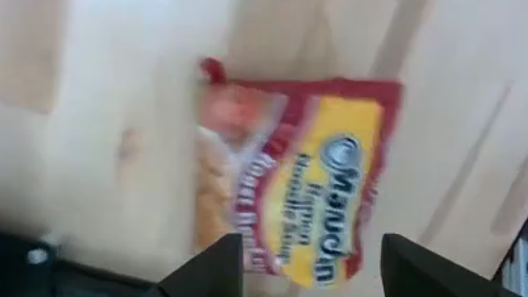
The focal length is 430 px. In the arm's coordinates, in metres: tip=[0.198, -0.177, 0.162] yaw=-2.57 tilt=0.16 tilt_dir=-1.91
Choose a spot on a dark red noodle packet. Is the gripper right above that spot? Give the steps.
Dark red noodle packet: pixel (296, 176)
Where the gripper would land: (264, 157)
Gap right in the image ≈ 0.017 m
Gap up in the image ≈ -0.011 m
Image right, in the arm's axes = (cos(yaw), sin(yaw)) = (cos(-2.57), sin(-2.57)) = (-0.841, -0.541)
Image up, in the arm's axes = (-sin(yaw), cos(yaw)) = (0.541, -0.841)
Move = gap right × image right + gap up × image up = 0.017 × (-0.841, -0.541) + (-0.011) × (0.541, -0.841) = (-0.020, 0.000) m
Goal = tip + move = (0.198, -0.177) + (-0.020, 0.000) = (0.178, -0.177) m
Length of the move = √((-0.020)² + 0.000²) = 0.02000 m
Lined up (within 0.02 m)? 0.02000 ≥ 0.02, so no
